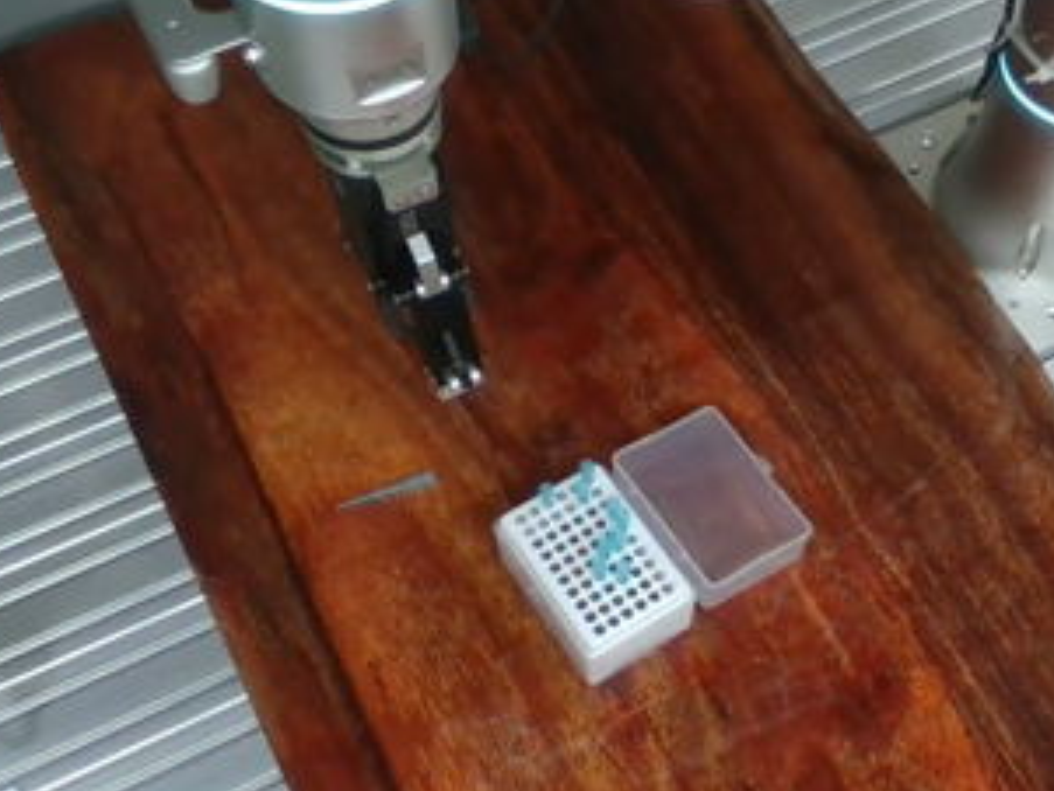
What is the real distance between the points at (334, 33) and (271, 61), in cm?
4.6
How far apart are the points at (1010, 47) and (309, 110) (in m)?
0.54
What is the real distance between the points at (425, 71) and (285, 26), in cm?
6.7
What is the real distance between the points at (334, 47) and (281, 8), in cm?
2.7
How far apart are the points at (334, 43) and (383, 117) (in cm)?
5.2
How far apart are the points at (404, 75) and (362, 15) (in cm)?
4.2
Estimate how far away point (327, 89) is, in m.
0.72
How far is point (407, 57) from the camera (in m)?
0.72
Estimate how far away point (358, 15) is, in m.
0.69
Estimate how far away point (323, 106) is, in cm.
73.5
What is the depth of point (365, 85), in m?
0.72
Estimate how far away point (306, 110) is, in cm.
74.0
